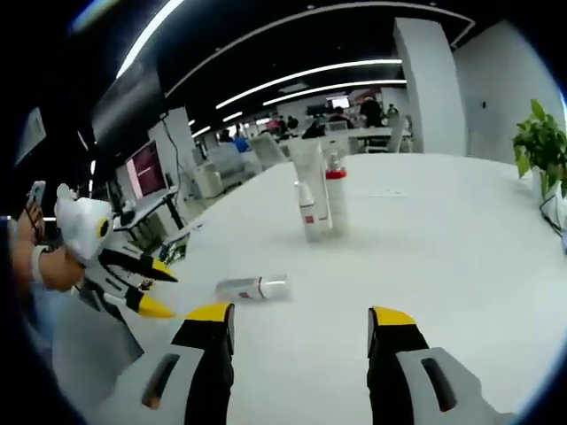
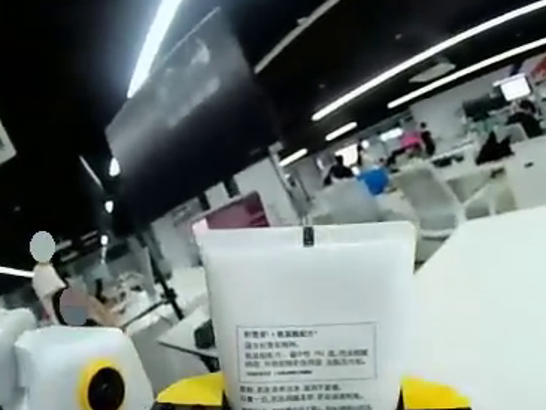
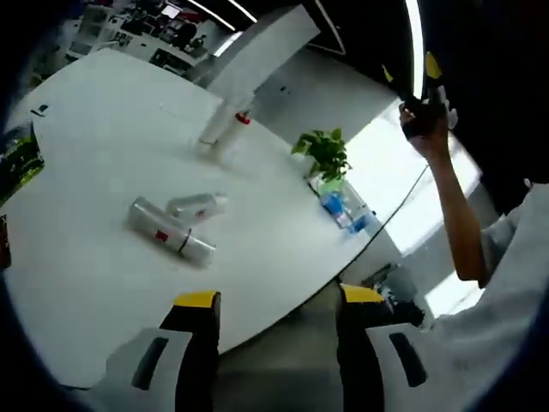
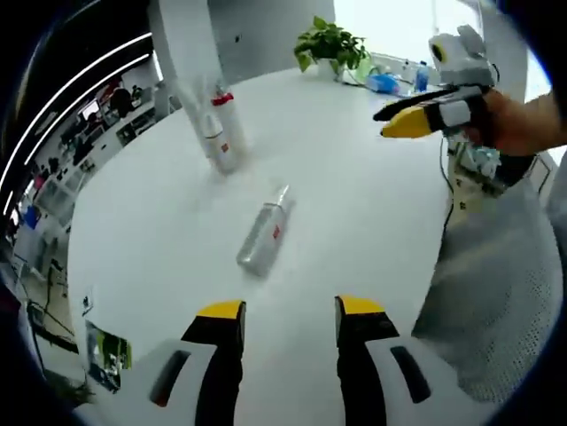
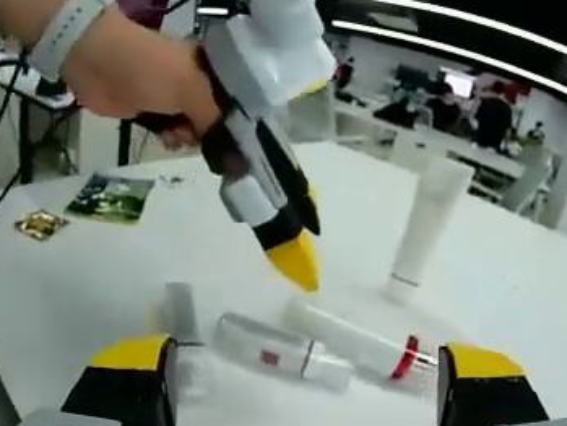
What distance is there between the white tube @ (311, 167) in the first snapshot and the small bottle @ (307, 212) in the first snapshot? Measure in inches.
About 3.3 in, straight-line.
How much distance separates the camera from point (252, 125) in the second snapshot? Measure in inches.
I'd say 23.6 in.
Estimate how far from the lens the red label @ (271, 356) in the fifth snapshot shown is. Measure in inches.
Looks like 10.7 in.
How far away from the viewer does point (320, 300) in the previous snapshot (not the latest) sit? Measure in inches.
I'd say 7.1 in.
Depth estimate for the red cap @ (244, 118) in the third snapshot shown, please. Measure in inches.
I'd say 15.1 in.
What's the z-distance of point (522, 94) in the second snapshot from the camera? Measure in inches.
Roughly 131.5 in.
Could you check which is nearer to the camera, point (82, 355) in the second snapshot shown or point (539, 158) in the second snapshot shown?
Closer: point (82, 355) in the second snapshot shown
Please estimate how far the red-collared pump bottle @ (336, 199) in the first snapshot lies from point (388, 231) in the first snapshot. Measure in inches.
~5.0 in
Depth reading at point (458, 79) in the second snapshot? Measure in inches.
172.6 in from the camera.
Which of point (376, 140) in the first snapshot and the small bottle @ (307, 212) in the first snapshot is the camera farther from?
Looks like point (376, 140) in the first snapshot.
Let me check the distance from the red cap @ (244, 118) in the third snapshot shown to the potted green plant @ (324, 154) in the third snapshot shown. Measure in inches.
It's about 29.1 in.
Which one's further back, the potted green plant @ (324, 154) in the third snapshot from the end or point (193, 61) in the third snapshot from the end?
Point (193, 61) in the third snapshot from the end, I'd say.
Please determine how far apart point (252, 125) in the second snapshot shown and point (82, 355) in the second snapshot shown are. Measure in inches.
Roughly 21.4 in.
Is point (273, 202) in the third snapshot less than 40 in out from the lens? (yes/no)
Yes.
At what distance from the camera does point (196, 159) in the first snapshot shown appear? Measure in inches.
I'd estimate 136.9 in.
